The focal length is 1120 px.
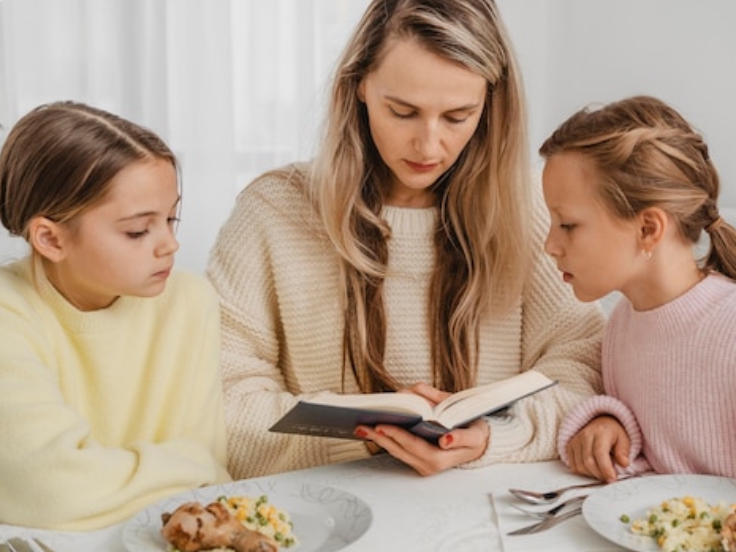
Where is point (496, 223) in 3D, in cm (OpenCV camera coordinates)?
(21, -9, 184)

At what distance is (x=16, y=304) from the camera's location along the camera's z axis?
4.75 ft

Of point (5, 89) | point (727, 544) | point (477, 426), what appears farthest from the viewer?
point (5, 89)

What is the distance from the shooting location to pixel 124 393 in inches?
61.2

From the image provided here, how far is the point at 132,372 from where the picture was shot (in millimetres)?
1563

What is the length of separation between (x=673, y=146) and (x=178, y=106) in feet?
6.46

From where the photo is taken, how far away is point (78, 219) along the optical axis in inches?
58.4

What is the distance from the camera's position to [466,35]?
1722mm

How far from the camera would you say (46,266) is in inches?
60.2

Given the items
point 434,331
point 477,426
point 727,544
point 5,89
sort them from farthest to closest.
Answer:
point 5,89
point 434,331
point 477,426
point 727,544

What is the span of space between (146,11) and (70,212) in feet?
5.94

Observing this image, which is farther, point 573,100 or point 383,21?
point 573,100

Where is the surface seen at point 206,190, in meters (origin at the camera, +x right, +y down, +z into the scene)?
(-0.47, -0.25, 3.28)

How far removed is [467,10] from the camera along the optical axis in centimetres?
176

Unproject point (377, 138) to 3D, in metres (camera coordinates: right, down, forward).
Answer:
(0.02, -0.22, 1.80)

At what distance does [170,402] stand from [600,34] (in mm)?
2204

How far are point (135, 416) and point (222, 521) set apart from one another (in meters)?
0.42

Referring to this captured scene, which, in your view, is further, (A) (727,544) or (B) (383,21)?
(B) (383,21)

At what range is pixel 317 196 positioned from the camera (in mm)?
1891

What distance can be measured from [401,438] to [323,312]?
17.1 inches

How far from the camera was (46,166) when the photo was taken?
4.79 ft

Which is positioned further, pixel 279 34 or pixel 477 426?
pixel 279 34

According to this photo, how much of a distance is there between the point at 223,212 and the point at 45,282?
180 centimetres
